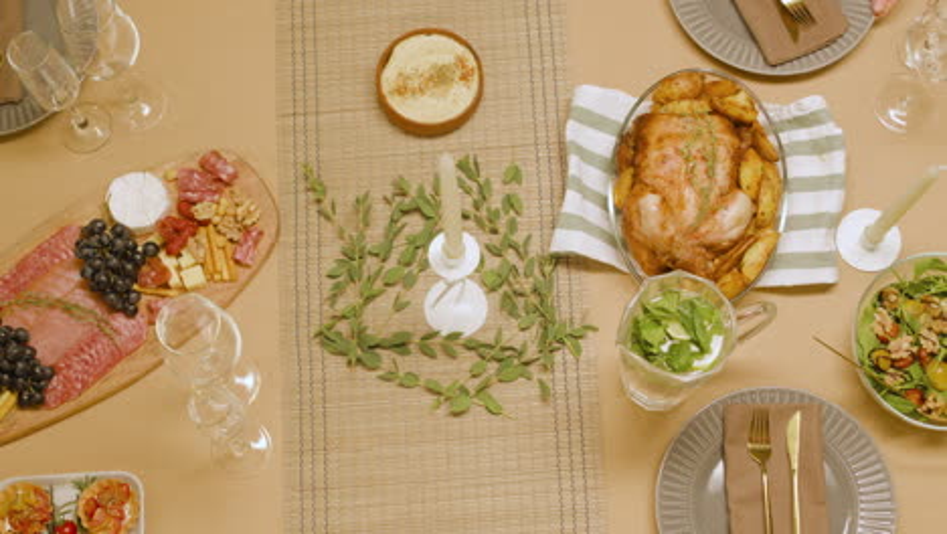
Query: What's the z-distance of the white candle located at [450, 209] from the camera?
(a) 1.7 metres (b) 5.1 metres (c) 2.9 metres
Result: (a)
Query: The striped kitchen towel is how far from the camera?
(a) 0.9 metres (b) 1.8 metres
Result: (b)
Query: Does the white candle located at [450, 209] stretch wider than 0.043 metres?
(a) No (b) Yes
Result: (a)
